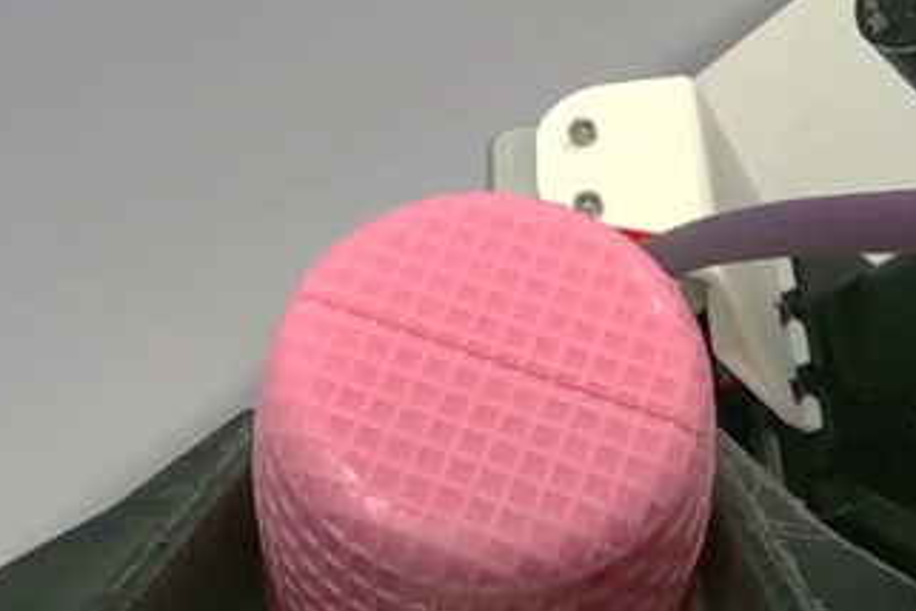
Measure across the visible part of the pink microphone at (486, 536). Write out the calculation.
Actual size: about 3.8 cm
Edge pixels: (263, 536), (700, 536)
Size in the image = 700 - 263 = 437 px
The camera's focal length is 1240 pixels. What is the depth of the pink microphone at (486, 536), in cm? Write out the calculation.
Distance from the camera = focal length * actual size / size in the image = 1240 * 3.8 / 437 = 10.8 cm
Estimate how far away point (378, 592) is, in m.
0.101
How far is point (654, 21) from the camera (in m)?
0.721
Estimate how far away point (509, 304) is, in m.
0.109
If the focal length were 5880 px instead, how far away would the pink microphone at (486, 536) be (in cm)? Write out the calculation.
Distance from the camera = focal length * actual size / size in the image = 5880 * 3.8 / 437 = 51.1 cm
